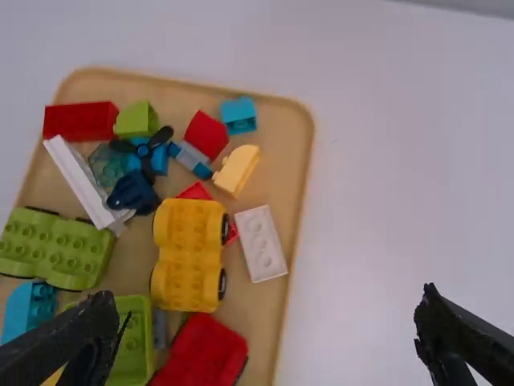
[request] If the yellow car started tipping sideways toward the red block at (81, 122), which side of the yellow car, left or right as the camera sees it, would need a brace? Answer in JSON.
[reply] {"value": "left"}
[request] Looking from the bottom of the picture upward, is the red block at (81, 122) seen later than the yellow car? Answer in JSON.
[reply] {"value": "yes"}
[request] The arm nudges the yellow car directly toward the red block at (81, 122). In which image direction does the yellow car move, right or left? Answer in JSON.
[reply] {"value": "left"}
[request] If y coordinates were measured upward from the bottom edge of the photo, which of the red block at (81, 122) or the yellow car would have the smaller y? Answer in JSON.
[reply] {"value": "the yellow car"}
